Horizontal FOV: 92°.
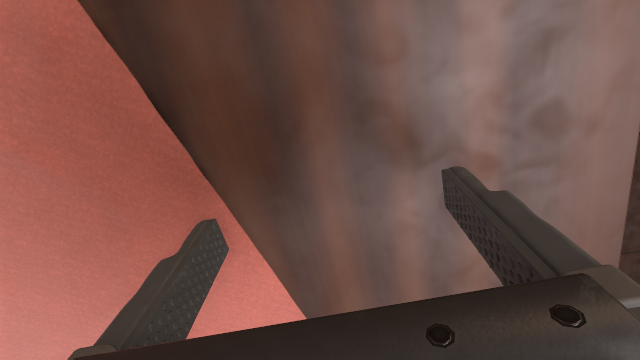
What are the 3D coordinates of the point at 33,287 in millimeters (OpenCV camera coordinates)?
(-198, 74, 213)

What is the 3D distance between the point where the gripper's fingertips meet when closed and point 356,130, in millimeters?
47

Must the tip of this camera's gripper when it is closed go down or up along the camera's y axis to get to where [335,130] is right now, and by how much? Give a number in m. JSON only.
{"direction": "up", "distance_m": 0.042}

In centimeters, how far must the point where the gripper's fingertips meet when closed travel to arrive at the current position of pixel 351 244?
5.1

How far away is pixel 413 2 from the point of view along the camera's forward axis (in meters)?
0.141

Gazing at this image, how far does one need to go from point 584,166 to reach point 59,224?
1.021 ft

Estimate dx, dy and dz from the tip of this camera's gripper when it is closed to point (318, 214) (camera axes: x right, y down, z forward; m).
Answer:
(-0.005, 0.005, 0.034)

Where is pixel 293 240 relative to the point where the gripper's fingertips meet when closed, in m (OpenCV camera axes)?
(-0.021, 0.022, 0.042)

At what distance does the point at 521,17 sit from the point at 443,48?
36 mm

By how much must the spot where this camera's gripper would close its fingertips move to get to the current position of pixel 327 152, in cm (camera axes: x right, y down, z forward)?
(0.0, -3.1, 1.9)

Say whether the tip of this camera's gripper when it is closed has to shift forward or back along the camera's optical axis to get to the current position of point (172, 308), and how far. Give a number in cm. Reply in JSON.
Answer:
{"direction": "back", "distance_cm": 4.3}

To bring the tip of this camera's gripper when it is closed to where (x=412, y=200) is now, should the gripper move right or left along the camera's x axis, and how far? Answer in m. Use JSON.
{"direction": "right", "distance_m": 0.050}

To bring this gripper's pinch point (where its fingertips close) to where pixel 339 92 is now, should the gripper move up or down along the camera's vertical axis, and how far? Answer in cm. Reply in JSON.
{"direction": "up", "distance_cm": 6.1}

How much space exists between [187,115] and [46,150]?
0.279 feet

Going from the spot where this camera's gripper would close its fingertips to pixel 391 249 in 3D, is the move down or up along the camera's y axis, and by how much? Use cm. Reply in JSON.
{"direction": "down", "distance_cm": 2.8}

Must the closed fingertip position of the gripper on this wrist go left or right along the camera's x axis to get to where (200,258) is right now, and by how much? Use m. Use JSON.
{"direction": "left", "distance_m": 0.055}

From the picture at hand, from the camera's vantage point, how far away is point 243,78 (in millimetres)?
156

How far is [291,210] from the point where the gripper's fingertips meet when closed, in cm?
4.0

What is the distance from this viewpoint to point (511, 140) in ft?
0.543

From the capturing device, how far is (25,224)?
0.632 feet
